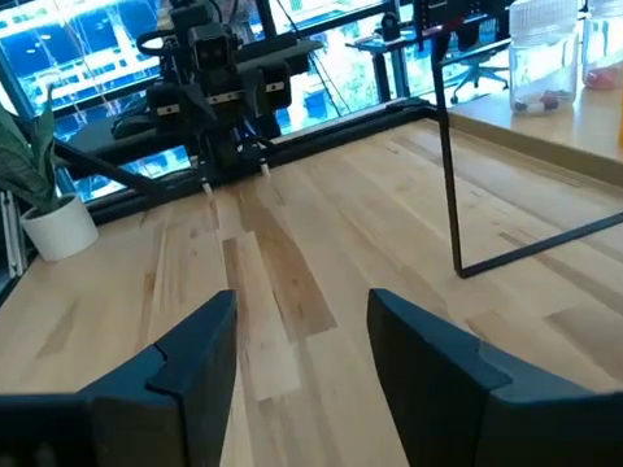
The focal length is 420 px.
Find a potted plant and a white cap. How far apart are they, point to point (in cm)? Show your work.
Potted plant: at (14, 162), depth ≈ 57.7 cm
White cap: at (534, 25), depth ≈ 21.9 cm
Offset in the image plane ≈ 49.1 cm
Depth offset = 57.7 - 21.9 = 35.8 cm
Total distance = sqrt(offset in the image plane^2 + depth offset^2) = sqrt(49.1^2 + 35.8^2) = 60.8 cm
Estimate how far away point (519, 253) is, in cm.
36.0
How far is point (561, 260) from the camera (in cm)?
34.0
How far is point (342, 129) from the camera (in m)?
0.79
